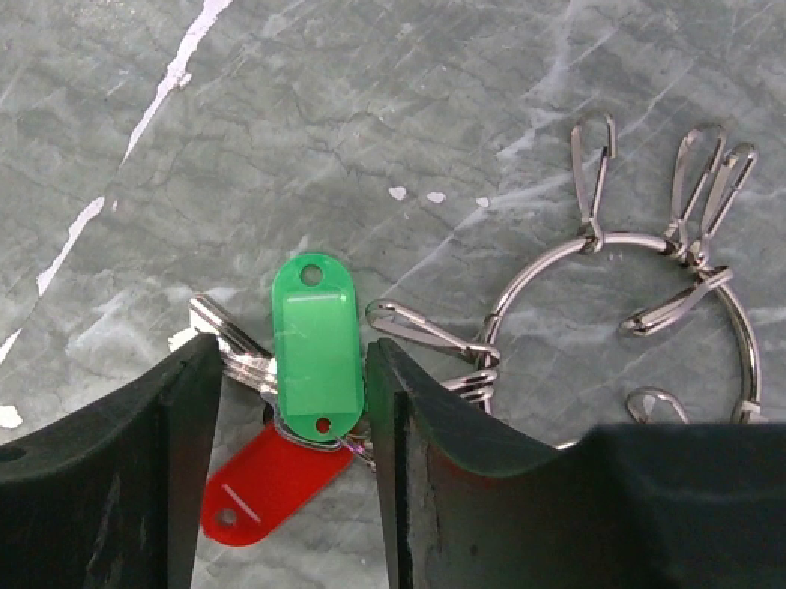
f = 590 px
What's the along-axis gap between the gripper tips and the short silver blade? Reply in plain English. Around 0.7 cm to go.
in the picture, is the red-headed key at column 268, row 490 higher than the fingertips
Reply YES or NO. NO.
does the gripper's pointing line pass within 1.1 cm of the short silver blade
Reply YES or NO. NO.
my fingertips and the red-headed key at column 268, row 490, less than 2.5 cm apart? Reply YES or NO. NO.
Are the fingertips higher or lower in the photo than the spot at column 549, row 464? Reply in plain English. The fingertips are higher in the photo.
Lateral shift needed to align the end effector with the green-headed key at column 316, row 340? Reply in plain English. It's 0.3 cm right.
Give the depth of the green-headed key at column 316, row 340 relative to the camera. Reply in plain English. About 14.7 cm.
